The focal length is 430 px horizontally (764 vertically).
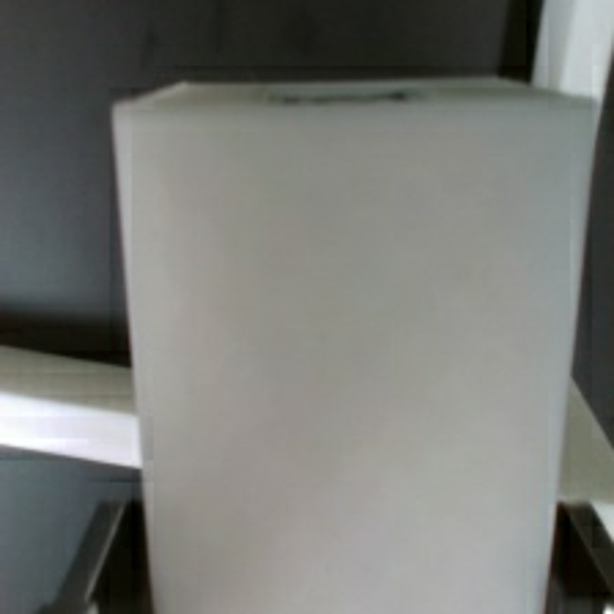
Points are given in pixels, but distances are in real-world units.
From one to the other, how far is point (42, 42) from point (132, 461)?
0.14 m

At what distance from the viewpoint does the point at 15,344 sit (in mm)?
274

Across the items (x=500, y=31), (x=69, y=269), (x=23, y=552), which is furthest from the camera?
(x=23, y=552)

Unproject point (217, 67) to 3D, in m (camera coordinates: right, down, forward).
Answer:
(-0.051, -0.071, 0.234)

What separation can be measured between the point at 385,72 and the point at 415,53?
0.054 ft

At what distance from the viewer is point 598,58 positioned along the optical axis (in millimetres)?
201

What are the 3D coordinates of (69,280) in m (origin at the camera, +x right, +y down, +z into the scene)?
(-0.147, -0.007, 0.264)

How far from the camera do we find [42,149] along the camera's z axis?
24.7 centimetres

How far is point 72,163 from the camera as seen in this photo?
9.78 inches

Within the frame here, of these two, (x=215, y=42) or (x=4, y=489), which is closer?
(x=215, y=42)

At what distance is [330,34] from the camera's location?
0.23 m

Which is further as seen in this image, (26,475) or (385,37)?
(26,475)

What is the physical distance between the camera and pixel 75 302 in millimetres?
267

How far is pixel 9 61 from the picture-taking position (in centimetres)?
23.7

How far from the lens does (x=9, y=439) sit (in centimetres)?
26.5

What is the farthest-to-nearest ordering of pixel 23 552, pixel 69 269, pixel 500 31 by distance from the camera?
pixel 23 552
pixel 69 269
pixel 500 31

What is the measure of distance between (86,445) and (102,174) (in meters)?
0.09

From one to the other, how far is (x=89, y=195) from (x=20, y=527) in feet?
0.51

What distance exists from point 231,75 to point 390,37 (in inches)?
3.38

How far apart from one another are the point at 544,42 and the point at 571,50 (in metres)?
0.02

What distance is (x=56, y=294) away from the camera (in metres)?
0.27

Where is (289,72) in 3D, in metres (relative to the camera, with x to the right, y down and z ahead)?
(-0.012, -0.070, 0.234)

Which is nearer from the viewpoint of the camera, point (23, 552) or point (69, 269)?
point (69, 269)
